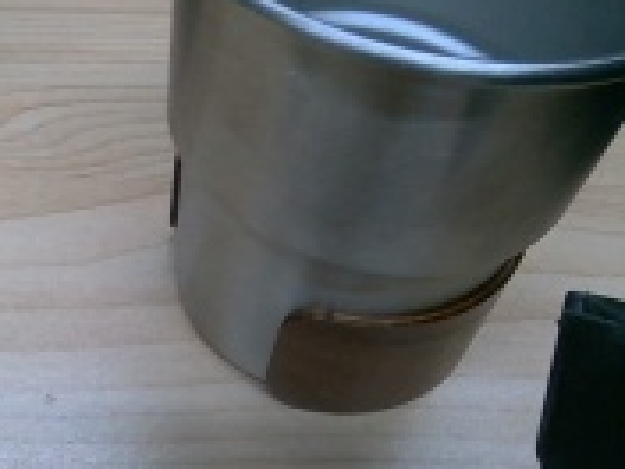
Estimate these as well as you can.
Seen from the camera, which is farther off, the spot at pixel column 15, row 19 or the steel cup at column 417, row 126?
spot at pixel column 15, row 19
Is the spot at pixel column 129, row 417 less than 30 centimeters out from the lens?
yes
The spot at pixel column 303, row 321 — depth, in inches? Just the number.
5.3
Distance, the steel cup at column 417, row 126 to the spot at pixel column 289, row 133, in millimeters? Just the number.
17
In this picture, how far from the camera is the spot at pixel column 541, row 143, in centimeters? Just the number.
10.4
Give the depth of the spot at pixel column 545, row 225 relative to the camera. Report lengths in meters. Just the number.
0.124
